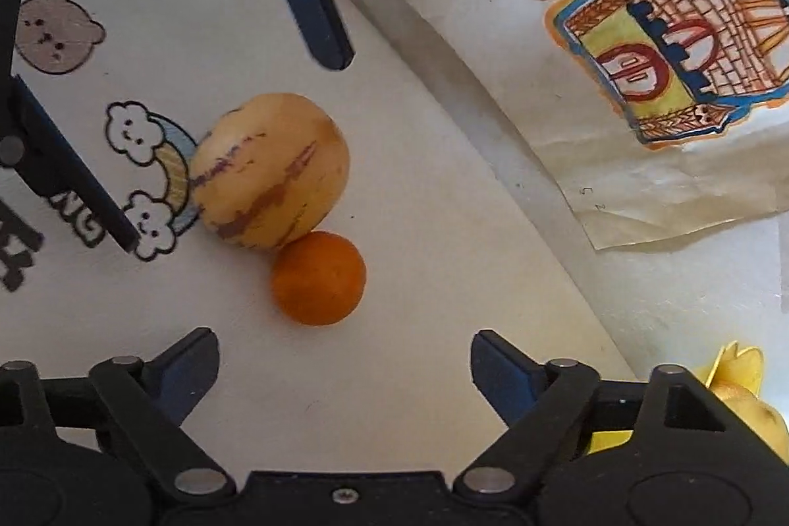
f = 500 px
- the tan round fruit @ (268, 172) width across (centimeters): 4.4
